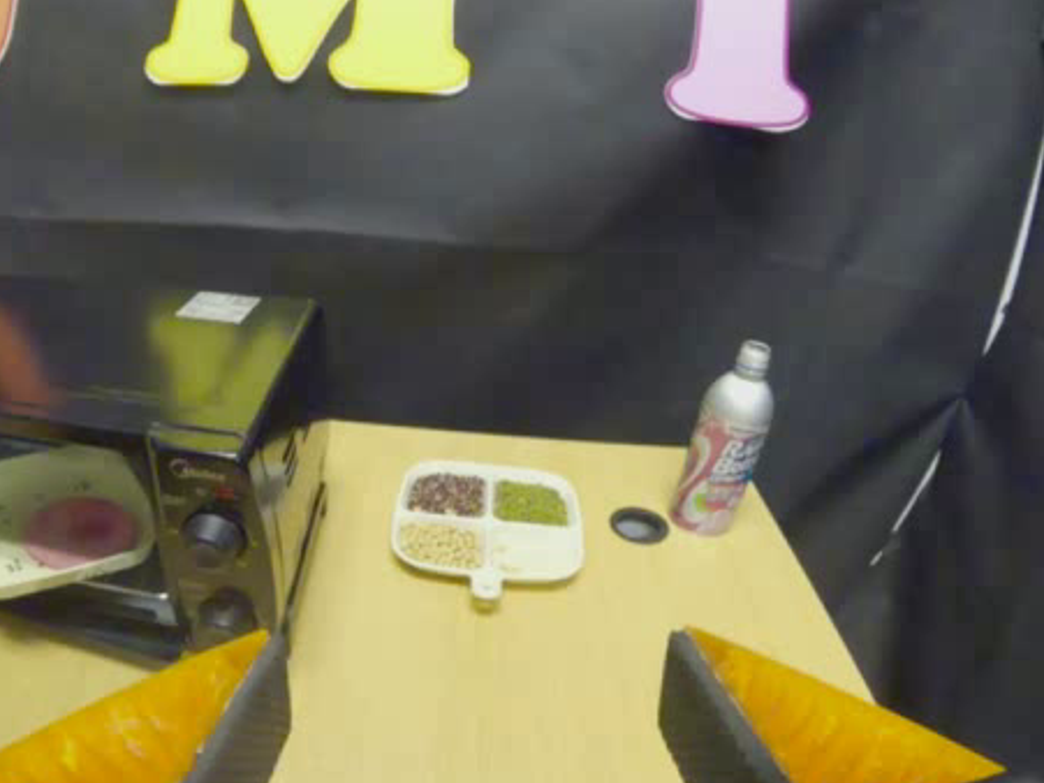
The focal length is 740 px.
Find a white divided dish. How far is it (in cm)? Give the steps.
Location: (491, 550)
Edge pixels: (391, 523), (582, 544)
Apparent size = √((582 - 391)² + (544 - 523)²) = 192 px
Actual size ≈ 15.9 cm
Distance = focal length · actual size / apparent size = 740 · 15.9 / 192 = 61.3 cm
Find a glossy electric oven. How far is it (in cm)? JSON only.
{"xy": [59, 429], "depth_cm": 35.2}
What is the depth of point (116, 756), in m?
0.089
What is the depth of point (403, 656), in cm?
47.0
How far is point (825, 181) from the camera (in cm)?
72.0
